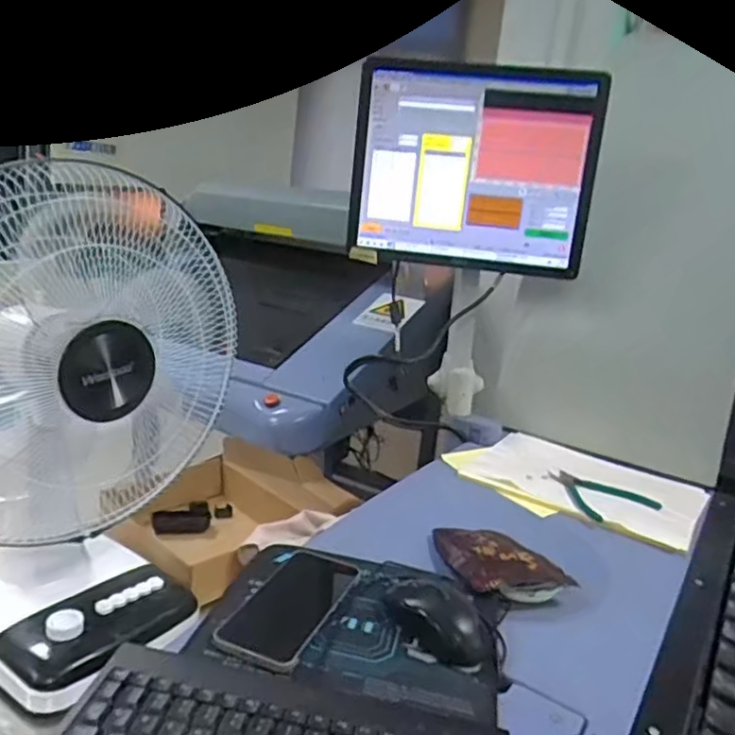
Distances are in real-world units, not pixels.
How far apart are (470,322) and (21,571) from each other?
782 millimetres

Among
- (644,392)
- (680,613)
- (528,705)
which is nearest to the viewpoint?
(528,705)

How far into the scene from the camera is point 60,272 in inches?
34.19

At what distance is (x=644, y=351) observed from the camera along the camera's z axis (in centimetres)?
108.2

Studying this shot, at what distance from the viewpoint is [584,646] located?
0.619 m

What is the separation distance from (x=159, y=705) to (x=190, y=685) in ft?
0.088

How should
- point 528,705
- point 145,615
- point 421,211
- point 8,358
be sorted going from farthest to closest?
1. point 421,211
2. point 145,615
3. point 8,358
4. point 528,705

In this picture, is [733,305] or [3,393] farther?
[733,305]

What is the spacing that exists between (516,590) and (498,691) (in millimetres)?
155

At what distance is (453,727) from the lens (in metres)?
0.451

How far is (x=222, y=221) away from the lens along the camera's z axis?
2390 millimetres

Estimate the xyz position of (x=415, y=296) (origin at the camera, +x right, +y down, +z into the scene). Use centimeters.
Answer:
(14.1, -21.1, 189.6)

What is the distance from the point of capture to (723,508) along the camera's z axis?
2.957 ft

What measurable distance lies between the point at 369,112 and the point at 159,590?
0.784 meters

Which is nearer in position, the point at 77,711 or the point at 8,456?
the point at 77,711

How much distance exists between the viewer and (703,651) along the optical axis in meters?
0.608

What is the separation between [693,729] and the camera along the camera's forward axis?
515mm

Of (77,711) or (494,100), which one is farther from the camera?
(494,100)

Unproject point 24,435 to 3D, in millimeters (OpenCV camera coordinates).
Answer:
(-460, 90, 858)

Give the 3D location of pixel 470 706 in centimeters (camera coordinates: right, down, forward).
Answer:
(8.0, 26.4, 50.0)

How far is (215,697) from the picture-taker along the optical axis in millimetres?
454

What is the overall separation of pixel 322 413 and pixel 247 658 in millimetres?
1067

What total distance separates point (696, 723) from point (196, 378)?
73.3 centimetres
